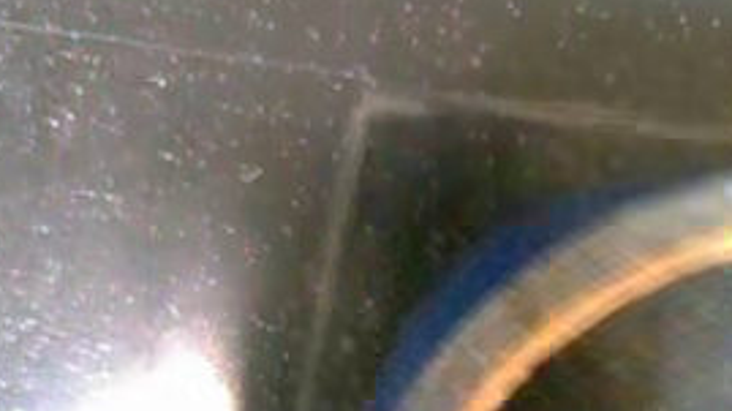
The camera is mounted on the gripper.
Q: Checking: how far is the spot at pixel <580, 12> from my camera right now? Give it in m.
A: Roughly 0.125 m from the viewpoint.
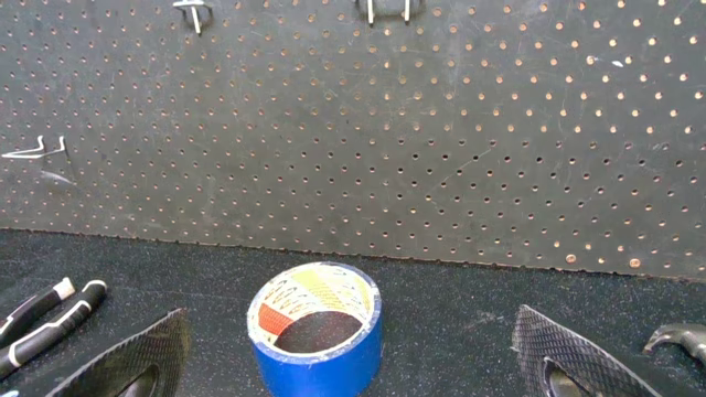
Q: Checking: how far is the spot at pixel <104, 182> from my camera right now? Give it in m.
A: Roughly 0.398 m from the viewpoint.
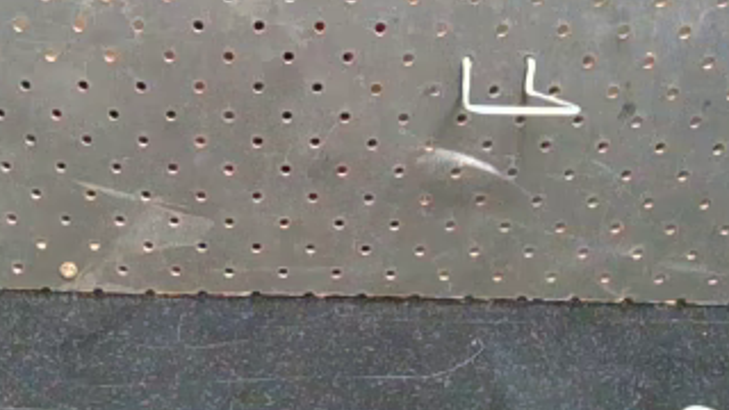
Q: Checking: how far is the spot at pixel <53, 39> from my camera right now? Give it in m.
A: Roughly 0.303 m from the viewpoint.
